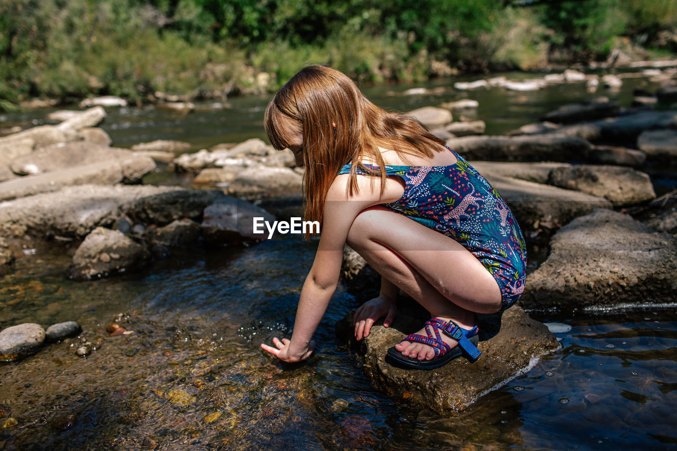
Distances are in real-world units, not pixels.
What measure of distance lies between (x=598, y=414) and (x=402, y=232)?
90 centimetres

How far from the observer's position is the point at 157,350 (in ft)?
6.92

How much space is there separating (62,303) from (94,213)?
113cm

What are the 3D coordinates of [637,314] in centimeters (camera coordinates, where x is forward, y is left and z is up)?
(220, -142, -42)

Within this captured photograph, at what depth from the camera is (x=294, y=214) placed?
381cm

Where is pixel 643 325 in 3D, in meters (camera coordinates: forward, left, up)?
(2.09, -1.38, -0.45)

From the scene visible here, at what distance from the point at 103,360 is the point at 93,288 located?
0.92 metres

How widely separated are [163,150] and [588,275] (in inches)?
244

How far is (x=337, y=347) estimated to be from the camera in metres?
2.12

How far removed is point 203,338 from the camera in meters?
2.20

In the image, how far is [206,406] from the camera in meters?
1.72

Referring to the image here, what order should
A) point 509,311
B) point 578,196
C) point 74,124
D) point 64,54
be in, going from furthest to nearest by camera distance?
point 64,54, point 74,124, point 578,196, point 509,311

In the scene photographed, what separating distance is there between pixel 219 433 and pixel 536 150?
473 centimetres

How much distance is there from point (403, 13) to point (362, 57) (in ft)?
12.3

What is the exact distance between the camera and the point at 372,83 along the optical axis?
1636 cm

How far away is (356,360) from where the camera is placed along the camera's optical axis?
199cm

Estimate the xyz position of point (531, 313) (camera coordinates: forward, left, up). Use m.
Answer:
(2.32, -0.97, -0.44)

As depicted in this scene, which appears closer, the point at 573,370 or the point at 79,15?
the point at 573,370

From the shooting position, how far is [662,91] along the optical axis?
8844 millimetres

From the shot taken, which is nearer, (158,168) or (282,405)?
(282,405)

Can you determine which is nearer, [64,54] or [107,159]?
[107,159]

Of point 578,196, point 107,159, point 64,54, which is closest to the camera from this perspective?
point 578,196

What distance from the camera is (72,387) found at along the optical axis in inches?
72.9
